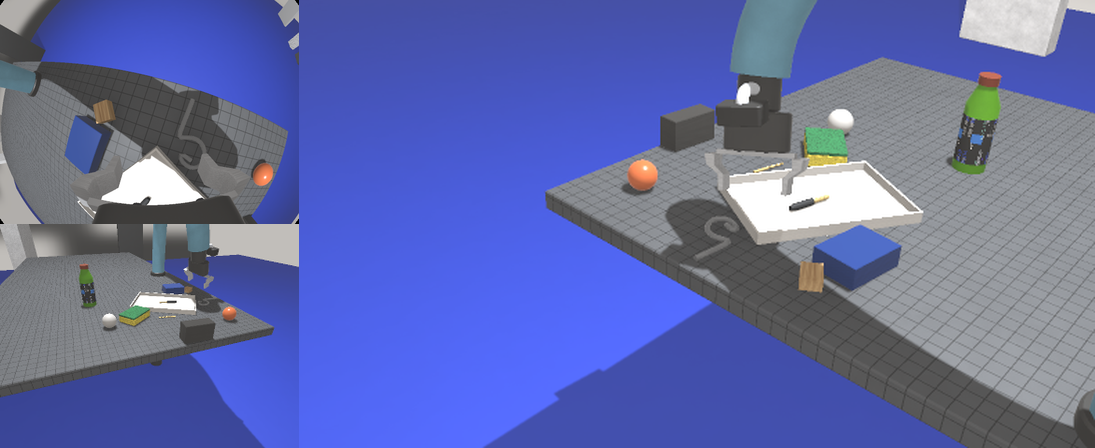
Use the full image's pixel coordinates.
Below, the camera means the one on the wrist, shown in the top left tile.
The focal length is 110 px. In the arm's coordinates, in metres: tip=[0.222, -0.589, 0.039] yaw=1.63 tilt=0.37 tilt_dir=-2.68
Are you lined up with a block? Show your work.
Block: pixel (104, 112)
Spot straight below the gripper: (164, 148)
Error right in the picture ≈ -0.090 m
Error up in the picture ≈ 0.055 m
Picture right, in the arm's axes = (cos(yaw), sin(yaw)) = (cos(1.63), sin(1.63)) = (-0.059, 0.998)
Picture up, in the arm's axes = (-sin(yaw), cos(yaw)) = (-0.998, -0.059)
Move = error right * picture right + error up * picture up = -0.090 * (-0.059, 0.998) + 0.055 * (-0.998, -0.059) = (-0.050, -0.093) m
Target = tip + move = (0.222, -0.589) + (-0.050, -0.093) = (0.172, -0.682) m
Distance to move = sqrt((-0.050)^2 + (-0.093)^2) = 0.106 m
Lined up (within 0.02 m)? 0.106 >= 0.02, so no
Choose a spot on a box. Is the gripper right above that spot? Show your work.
Box: pixel (86, 144)
Spot straight below the gripper: (164, 148)
Error right in the picture ≈ -0.117 m
Error up in the picture ≈ 0.005 m
Picture right, in the arm's axes = (cos(yaw), sin(yaw)) = (cos(1.63), sin(1.63)) = (-0.059, 0.998)
Picture up, in the arm's axes = (-sin(yaw), cos(yaw)) = (-0.998, -0.059)
Move = error right * picture right + error up * picture up = -0.117 * (-0.059, 0.998) + 0.005 * (-0.998, -0.059) = (0.002, -0.117) m
Target = tip + move = (0.222, -0.589) + (0.002, -0.117) = (0.224, -0.706) m
Distance to move = sqrt(0.002^2 + (-0.117)^2) = 0.117 m
Lined up (within 0.02 m)? 0.117 >= 0.02, so no
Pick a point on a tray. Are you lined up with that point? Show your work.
Tray: pixel (152, 183)
Spot straight below the gripper: (164, 148)
Error right in the picture ≈ -0.018 m
Error up in the picture ≈ -0.060 m
Picture right, in the arm's axes = (cos(yaw), sin(yaw)) = (cos(1.63), sin(1.63)) = (-0.059, 0.998)
Picture up, in the arm's axes = (-sin(yaw), cos(yaw)) = (-0.998, -0.059)
Move = error right * picture right + error up * picture up = -0.018 * (-0.059, 0.998) + (-0.060) * (-0.998, -0.059) = (0.061, -0.014) m
Target = tip + move = (0.222, -0.589) + (0.061, -0.014) = (0.283, -0.603) m
Distance to move = sqrt(0.061^2 + (-0.014)^2) = 0.063 m
Lined up (within 0.02 m)? 0.063 >= 0.02, so no
